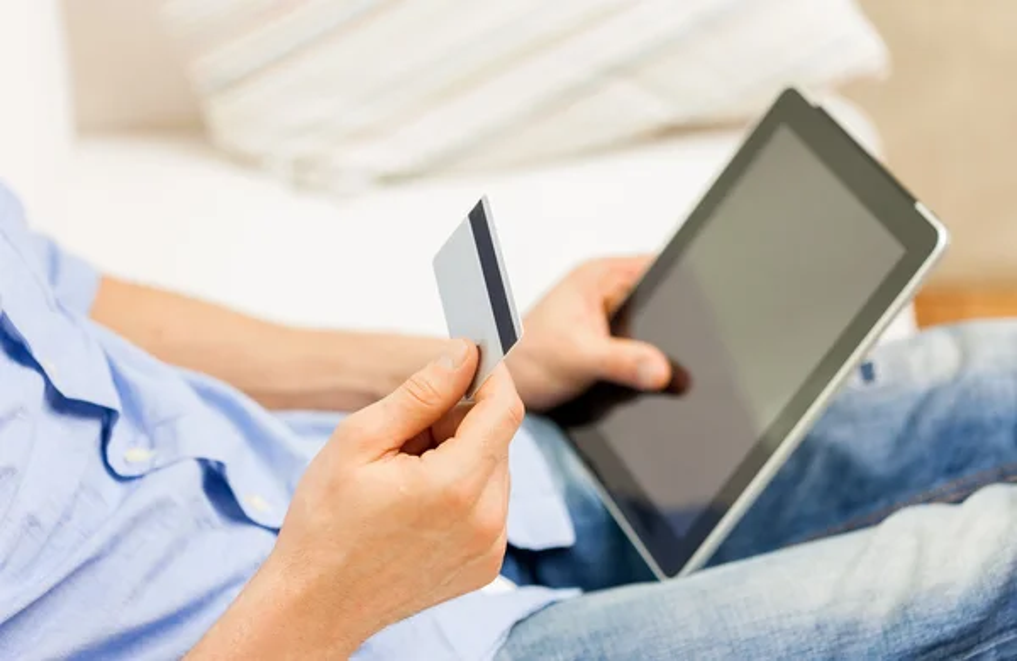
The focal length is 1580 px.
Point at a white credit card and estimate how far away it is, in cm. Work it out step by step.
Location: (477, 290)
Edge pixels: (473, 207), (485, 380)
Span in the image = √((485 − 473)² + (380 − 207)²) = 173 px
Physical span ≈ 8.2 cm
Distance from the camera = focal length × physical span ÷ span in the image = 1580 × 8.2 ÷ 173 = 74.9 cm
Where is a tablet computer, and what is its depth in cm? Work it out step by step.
Location: (750, 331)
Edge pixels: (627, 534), (858, 148)
Span in the image = √((858 − 627)² + (534 − 148)²) = 450 px
Physical span ≈ 26.5 cm
Distance from the camera = focal length × physical span ÷ span in the image = 1580 × 26.5 ÷ 450 = 93.0 cm
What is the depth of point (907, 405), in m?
0.942
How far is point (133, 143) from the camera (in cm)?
126.4
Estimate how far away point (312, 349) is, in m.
0.984
